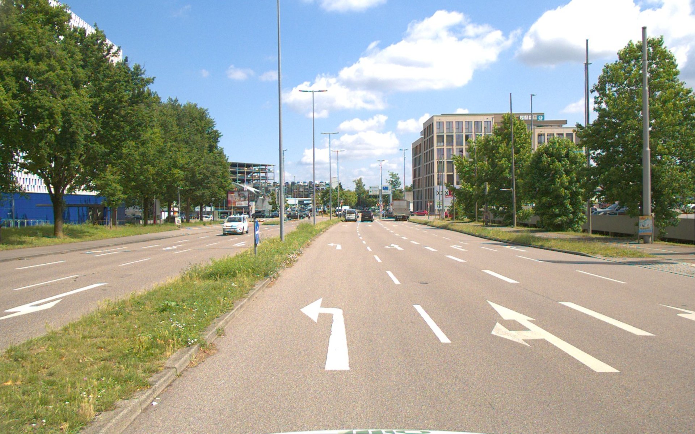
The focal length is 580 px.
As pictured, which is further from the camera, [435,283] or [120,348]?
[435,283]

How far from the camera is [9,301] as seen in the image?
36.7 feet

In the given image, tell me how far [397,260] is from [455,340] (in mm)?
12450

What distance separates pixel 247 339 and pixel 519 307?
197 inches

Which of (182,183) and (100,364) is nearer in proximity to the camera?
(100,364)

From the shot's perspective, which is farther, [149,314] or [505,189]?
[505,189]

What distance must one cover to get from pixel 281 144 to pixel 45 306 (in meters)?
16.7

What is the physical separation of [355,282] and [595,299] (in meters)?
5.08

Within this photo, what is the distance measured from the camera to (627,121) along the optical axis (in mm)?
29369

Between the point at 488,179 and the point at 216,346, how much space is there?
52.7m

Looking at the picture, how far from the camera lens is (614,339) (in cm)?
754

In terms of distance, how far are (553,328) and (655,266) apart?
502 inches

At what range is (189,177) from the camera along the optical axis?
74633 mm

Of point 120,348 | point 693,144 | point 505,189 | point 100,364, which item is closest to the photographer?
point 100,364

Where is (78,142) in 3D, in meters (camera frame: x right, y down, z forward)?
(-15.77, -3.88, 33.59)

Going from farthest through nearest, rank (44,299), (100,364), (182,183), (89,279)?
(182,183)
(89,279)
(44,299)
(100,364)

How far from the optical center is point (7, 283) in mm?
15031

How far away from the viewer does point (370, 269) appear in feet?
55.2

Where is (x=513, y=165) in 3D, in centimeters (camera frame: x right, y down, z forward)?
(1425, -406, 5189)

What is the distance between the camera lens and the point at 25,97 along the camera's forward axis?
100 ft

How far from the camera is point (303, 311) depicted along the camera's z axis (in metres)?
9.38

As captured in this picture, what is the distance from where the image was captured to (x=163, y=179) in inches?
2624

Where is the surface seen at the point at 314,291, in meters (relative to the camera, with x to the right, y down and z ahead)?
(-0.79, 1.50, 11.76)
